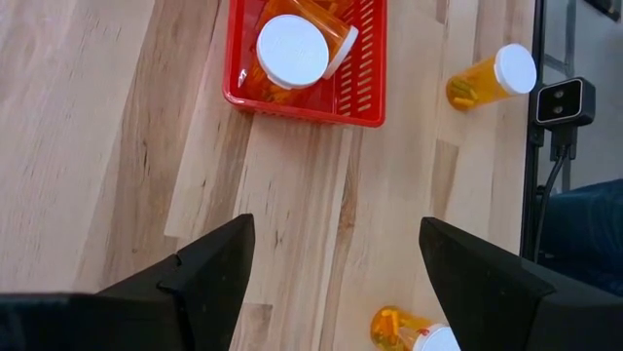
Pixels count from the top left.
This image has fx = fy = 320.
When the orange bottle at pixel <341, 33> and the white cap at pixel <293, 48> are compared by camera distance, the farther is the orange bottle.
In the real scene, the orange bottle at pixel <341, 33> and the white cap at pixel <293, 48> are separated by 0.06 m, point to point.
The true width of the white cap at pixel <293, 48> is 0.04 m.
